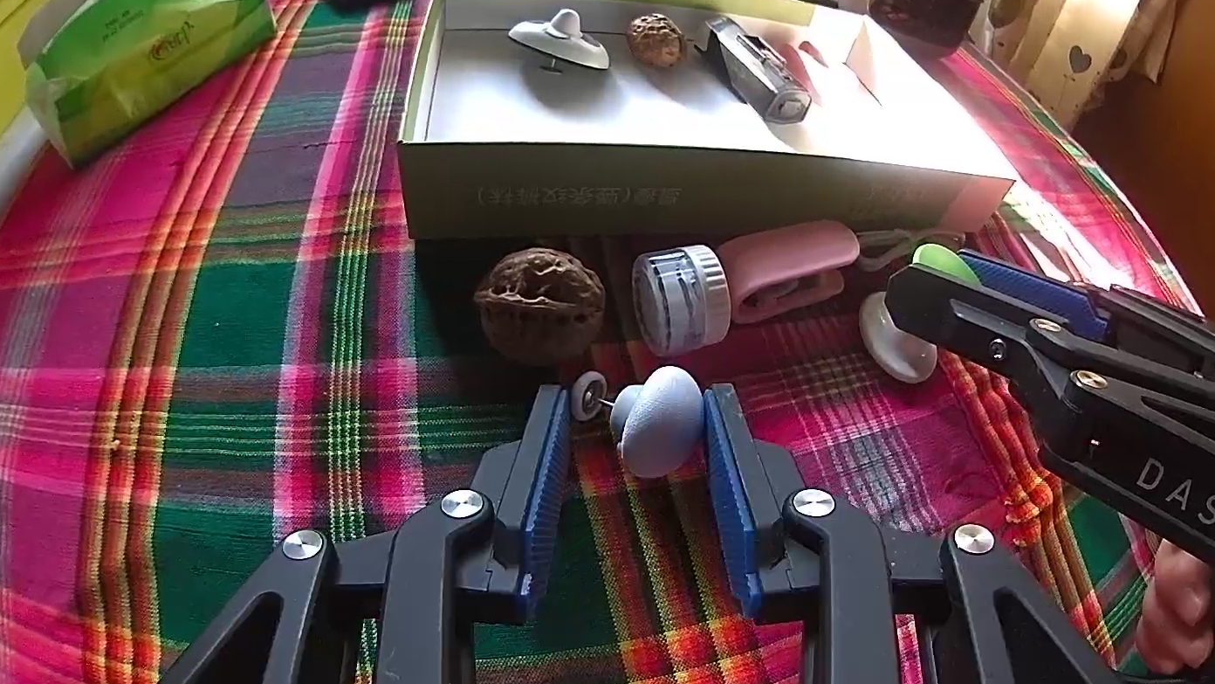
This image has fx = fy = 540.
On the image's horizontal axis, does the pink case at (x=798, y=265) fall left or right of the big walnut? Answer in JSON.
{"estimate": "right"}

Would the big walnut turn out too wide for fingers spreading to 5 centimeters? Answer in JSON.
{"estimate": false}

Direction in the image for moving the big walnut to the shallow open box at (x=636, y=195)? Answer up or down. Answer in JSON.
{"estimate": "up"}

